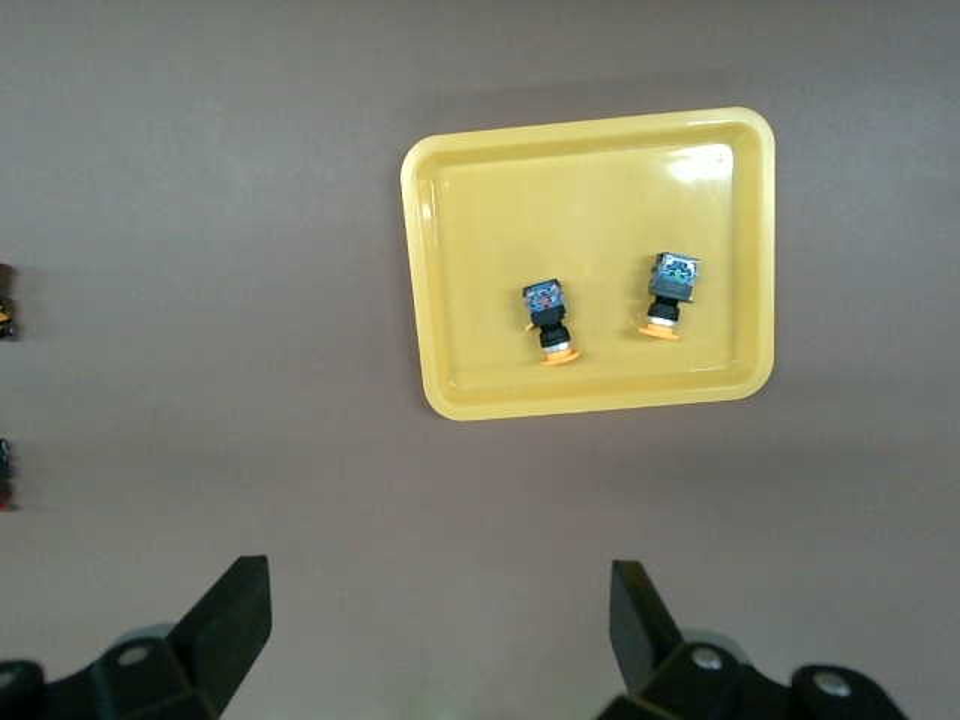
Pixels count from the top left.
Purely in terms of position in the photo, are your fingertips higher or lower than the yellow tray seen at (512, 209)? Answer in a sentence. The fingertips are lower in the photo.
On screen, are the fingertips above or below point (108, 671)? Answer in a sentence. In the image, the fingertips are above point (108, 671).
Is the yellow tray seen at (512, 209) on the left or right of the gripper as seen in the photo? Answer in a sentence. The yellow tray seen at (512, 209) is positioned to the gripper's right.
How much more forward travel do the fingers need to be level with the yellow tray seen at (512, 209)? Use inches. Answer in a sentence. The yellow tray seen at (512, 209) lies ahead of the gripper tips, along the gripper axis, by 16.1 in.
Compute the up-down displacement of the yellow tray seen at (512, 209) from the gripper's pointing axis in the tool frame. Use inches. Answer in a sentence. In the gripper frame, the yellow tray seen at (512, 209)'s up/down displacement from the approach line is 6.3 in up.
